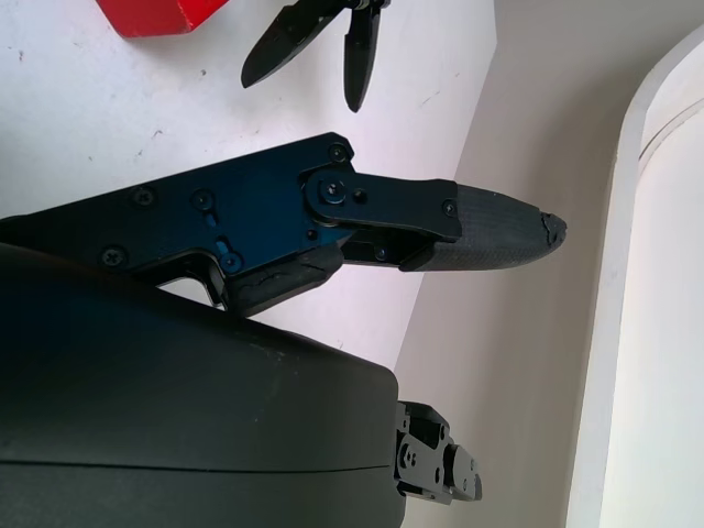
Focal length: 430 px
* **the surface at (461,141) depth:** 80.4 centimetres
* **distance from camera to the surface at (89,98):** 20.2 centimetres
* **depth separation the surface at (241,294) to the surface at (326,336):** 38.2 centimetres
